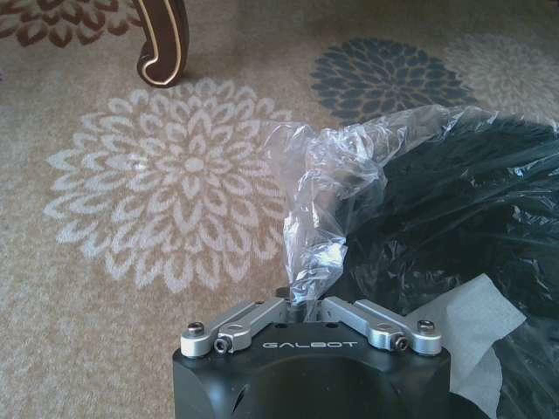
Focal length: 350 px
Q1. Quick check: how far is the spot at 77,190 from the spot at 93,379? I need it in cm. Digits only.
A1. 28.2

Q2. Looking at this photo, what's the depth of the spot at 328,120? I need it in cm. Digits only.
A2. 68.6

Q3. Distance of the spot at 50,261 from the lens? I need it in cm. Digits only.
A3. 47.3

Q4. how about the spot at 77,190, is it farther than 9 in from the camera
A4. Yes

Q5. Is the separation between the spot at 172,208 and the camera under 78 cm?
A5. Yes

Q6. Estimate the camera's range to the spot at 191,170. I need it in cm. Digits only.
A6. 58.1

